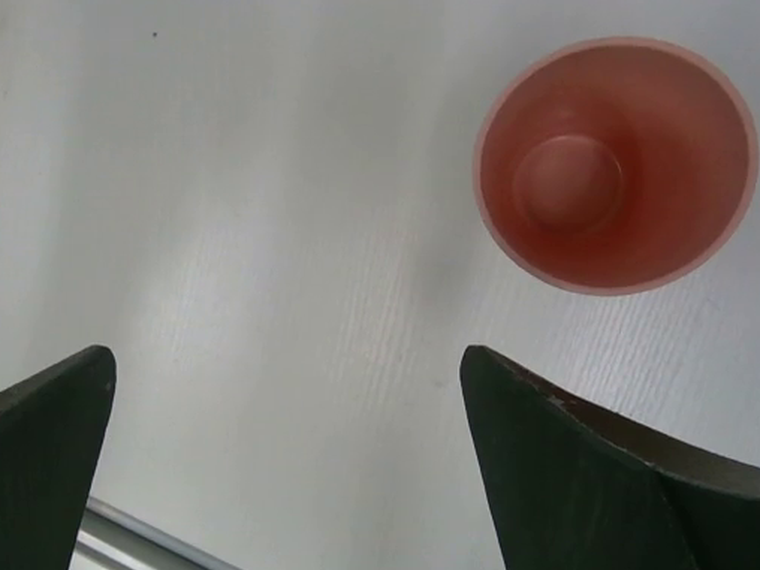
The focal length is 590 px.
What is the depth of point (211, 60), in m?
0.374
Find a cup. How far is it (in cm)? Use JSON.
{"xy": [615, 163], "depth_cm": 30.5}
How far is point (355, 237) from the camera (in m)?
0.354
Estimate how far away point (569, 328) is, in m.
0.320
